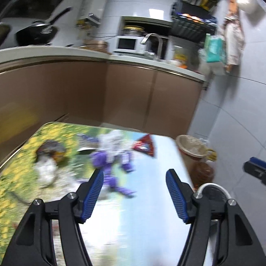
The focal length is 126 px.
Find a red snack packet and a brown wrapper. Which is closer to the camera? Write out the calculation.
Red snack packet: pixel (144, 145), depth ~ 41.8 cm
Brown wrapper: pixel (51, 149), depth ~ 26.7 cm
Compare the depths: 26.7 < 41.8
Answer: brown wrapper
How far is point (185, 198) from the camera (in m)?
0.074
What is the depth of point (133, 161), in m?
0.378
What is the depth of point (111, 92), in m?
1.154
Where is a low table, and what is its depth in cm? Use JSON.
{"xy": [147, 214], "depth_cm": 23.9}
